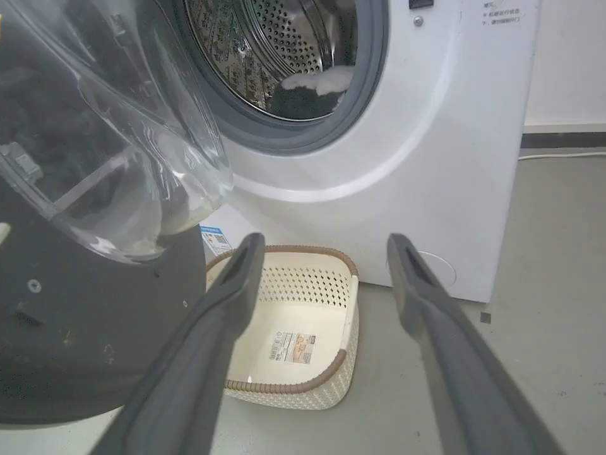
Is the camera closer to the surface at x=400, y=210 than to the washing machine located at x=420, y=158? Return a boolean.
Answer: False
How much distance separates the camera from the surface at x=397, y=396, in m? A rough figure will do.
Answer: Around 0.49 meters.
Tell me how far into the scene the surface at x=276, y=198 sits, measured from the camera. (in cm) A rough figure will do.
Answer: Around 57 centimeters.
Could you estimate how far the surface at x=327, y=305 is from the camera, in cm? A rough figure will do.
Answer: Around 63 centimeters.
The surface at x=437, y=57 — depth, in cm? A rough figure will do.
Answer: Around 34 centimeters.
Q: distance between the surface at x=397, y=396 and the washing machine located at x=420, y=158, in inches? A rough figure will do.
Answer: Around 15 inches.
